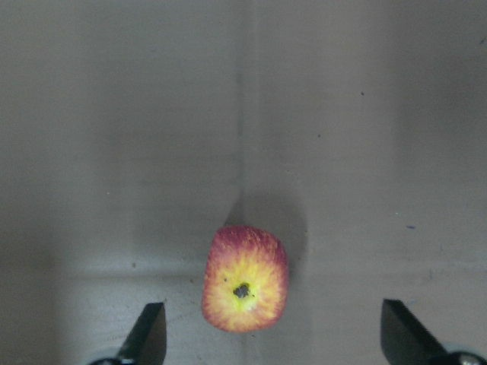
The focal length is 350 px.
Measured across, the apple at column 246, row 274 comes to 0.052 m.
